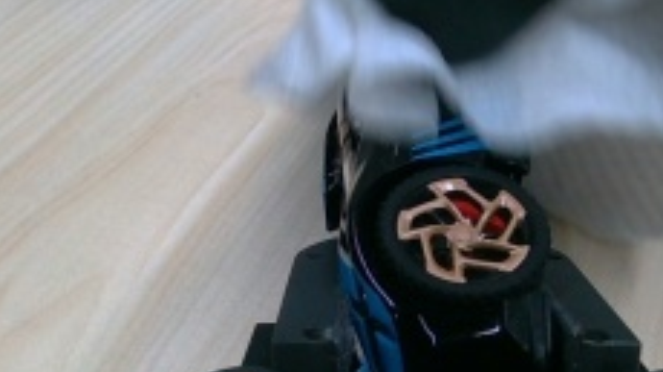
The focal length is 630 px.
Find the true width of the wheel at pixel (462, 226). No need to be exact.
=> 2 centimeters
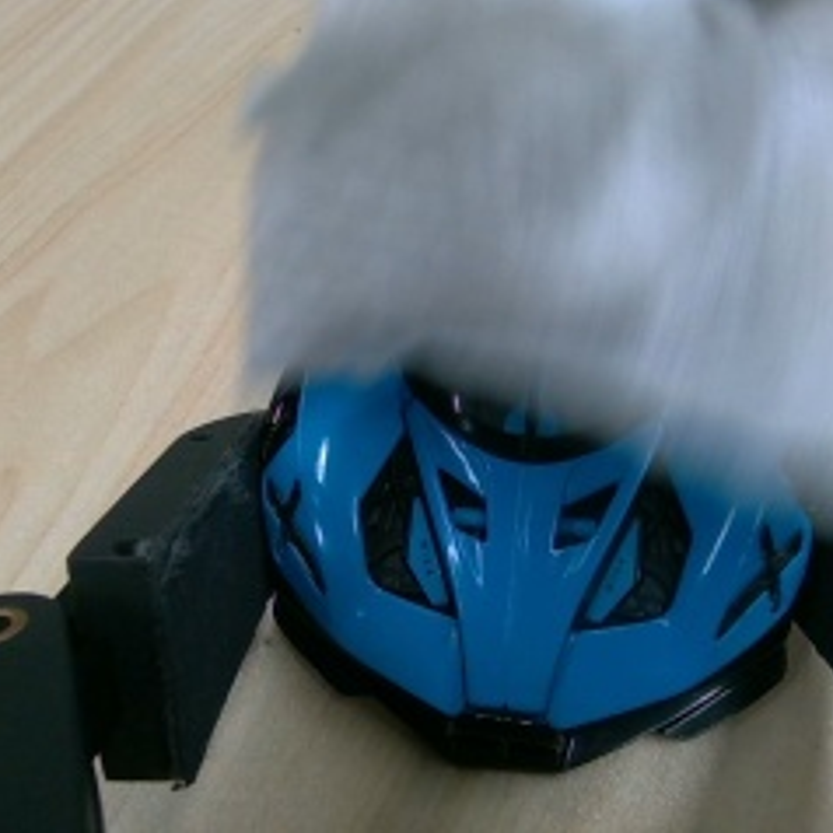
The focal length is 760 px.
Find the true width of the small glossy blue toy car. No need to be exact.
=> 4 centimeters
